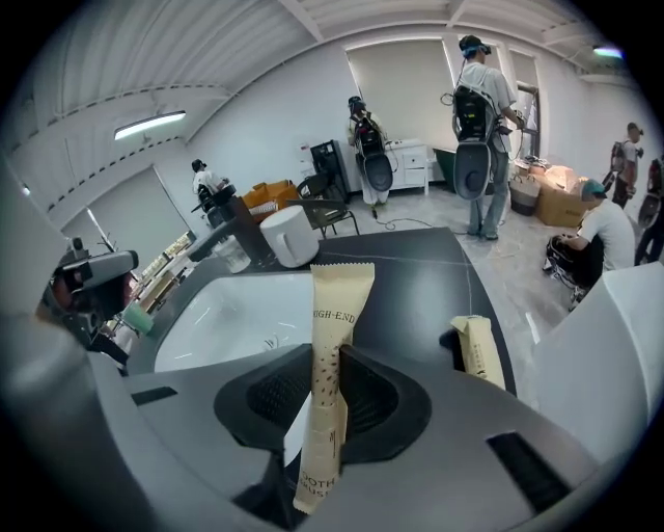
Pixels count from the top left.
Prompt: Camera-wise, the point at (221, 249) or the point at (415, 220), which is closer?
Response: The point at (221, 249)

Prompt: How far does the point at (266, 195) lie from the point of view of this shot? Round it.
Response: Around 2.9 m

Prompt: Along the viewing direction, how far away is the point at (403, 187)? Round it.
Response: Around 2.1 m

